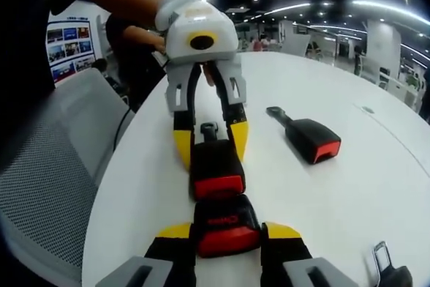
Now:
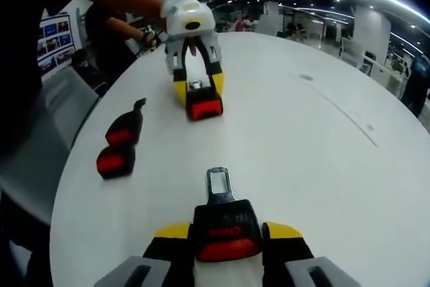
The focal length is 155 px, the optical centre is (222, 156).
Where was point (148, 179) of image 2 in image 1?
hidden
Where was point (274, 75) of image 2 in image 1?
[342, 106]
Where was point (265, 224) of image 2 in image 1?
on the gripper
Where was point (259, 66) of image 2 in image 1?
[322, 95]
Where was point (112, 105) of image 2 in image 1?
[157, 125]
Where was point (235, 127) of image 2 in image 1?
[353, 175]
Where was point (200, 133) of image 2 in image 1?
[326, 184]
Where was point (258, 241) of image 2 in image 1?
on the gripper
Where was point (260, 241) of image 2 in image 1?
on the gripper
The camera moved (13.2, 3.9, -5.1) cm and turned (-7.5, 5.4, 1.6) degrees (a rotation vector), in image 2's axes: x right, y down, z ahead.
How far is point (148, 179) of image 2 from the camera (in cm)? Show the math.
In image 1: hidden, so can't triangulate
Depth: about 16.2 cm
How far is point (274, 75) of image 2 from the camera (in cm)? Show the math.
In image 1: (342, 106)
Lens distortion: too large to triangulate
Depth: about 33.7 cm
